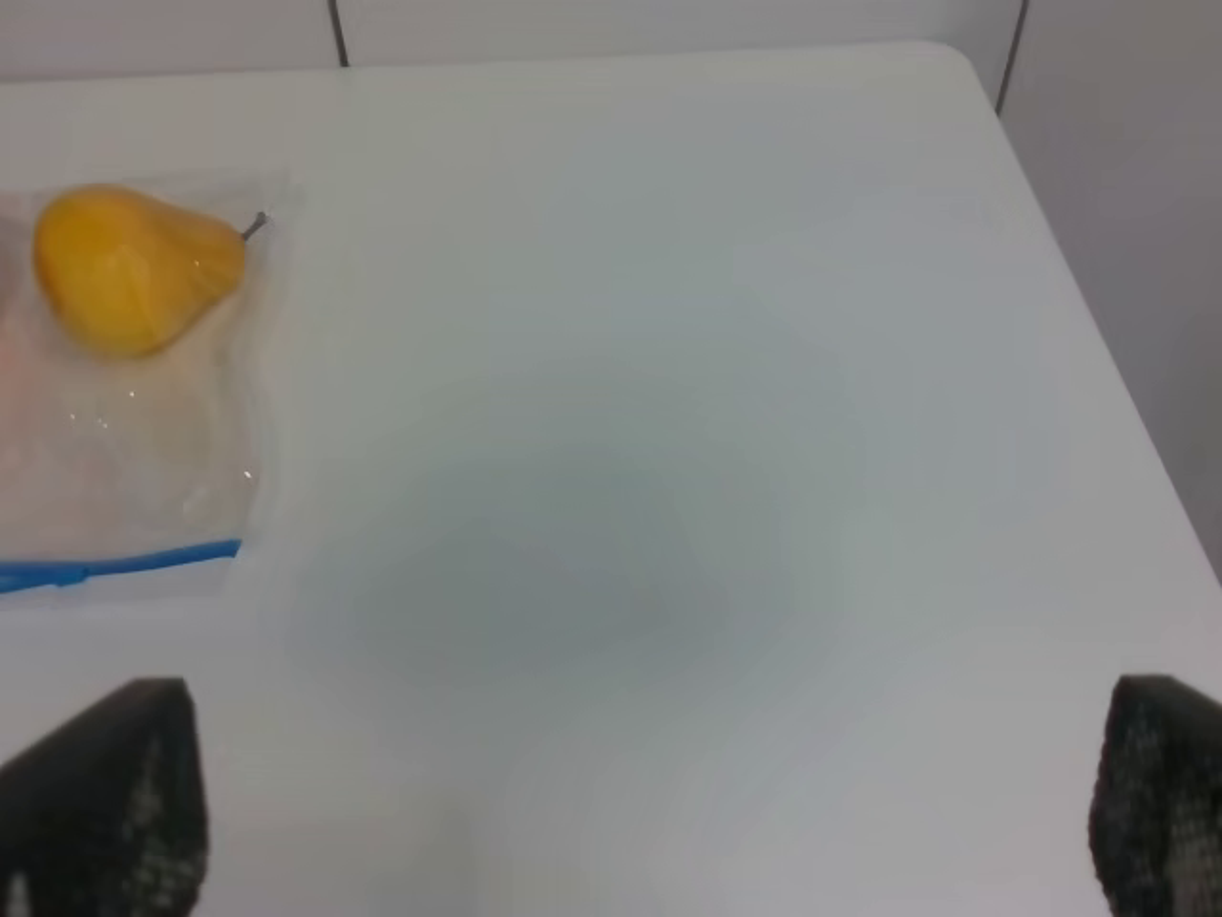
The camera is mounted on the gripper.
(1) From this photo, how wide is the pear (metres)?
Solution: 0.080 meters
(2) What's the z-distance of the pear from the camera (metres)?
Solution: 0.461 meters
